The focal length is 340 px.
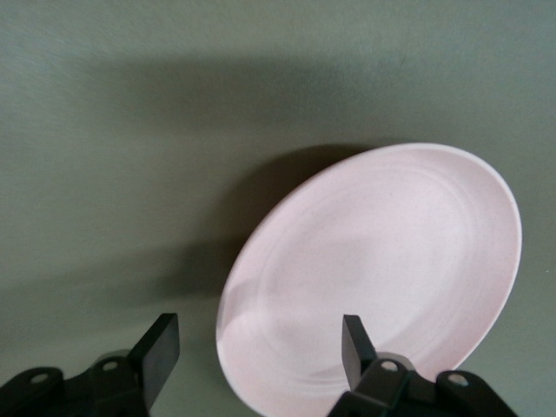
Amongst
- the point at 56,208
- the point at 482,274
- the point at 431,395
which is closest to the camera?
the point at 431,395

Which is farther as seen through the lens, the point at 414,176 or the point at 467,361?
the point at 467,361

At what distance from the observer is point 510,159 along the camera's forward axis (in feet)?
0.739

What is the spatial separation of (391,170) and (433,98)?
4.9 centimetres

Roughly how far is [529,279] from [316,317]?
0.636 ft

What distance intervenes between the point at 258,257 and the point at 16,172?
0.115 metres

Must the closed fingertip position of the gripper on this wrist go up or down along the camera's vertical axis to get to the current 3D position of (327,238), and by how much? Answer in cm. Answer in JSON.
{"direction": "up", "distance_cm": 4.7}

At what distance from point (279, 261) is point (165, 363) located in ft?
0.259

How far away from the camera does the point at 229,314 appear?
17.6 cm

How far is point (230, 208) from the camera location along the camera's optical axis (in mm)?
178

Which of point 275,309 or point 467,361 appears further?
point 467,361

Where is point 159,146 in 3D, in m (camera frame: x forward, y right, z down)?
(0.156, -0.056, -0.031)

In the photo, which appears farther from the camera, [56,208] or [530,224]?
[530,224]

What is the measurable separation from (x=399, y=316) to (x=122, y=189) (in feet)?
0.653

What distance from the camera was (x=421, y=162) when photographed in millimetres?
188

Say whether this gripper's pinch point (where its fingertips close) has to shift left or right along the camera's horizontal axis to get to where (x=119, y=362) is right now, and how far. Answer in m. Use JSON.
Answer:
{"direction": "left", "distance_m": 0.044}

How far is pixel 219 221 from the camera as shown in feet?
0.587

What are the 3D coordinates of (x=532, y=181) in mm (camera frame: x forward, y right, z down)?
(239, 180, -22)

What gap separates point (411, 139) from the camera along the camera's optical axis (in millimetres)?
197

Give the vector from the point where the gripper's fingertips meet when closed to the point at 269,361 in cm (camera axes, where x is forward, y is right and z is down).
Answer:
(4.9, 0.3, 3.3)

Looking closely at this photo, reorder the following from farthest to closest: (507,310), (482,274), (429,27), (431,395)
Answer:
(507,310), (482,274), (429,27), (431,395)

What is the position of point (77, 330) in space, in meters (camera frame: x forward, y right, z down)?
(0.176, -0.107, 0.062)

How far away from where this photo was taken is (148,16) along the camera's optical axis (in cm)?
13.7

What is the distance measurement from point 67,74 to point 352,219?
156mm

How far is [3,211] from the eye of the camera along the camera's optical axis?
14.7 cm

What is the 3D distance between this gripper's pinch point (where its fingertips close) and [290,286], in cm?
4.5

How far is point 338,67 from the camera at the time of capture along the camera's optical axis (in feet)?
0.552
